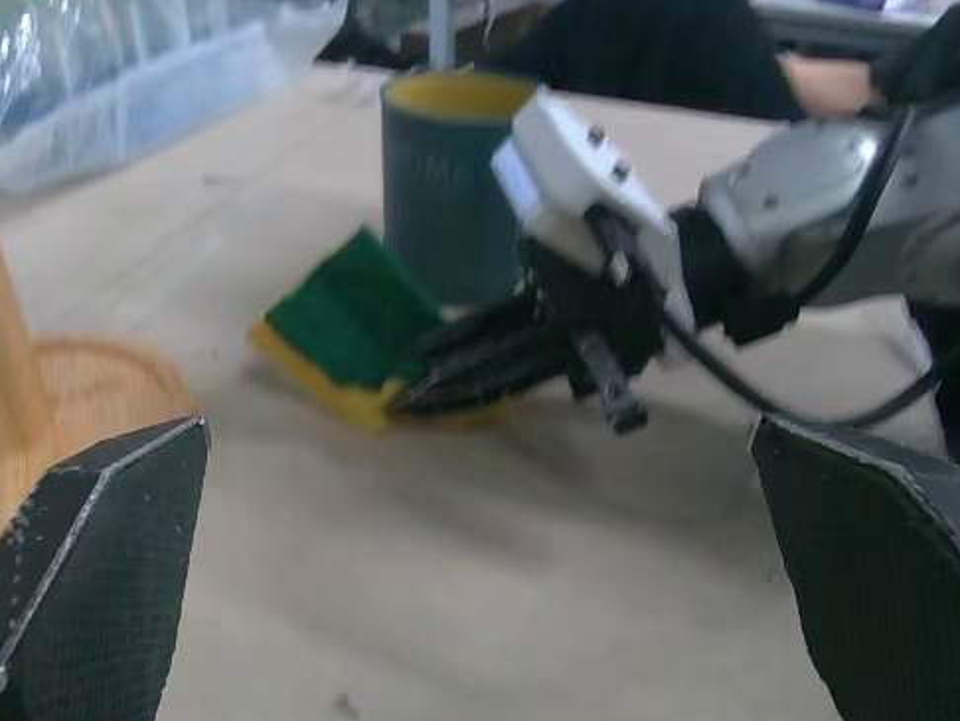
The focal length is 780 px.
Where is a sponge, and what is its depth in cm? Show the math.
Location: (342, 334)
Endpoints: (307, 389), (417, 279)
Apparent span = √((417 - 307)² + (389 - 279)²) = 156 px
Actual span ≈ 6.5 cm
Depth = focal length · actual span / apparent span = 780 · 6.5 / 156 = 32.5 cm
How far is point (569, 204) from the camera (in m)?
0.227
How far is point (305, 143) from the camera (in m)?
0.547
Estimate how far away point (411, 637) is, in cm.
22.8
